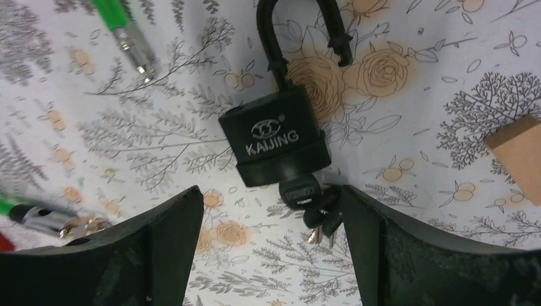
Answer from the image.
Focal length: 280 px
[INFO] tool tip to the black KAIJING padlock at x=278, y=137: 2.9 centimetres
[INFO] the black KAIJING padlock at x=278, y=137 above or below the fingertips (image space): above
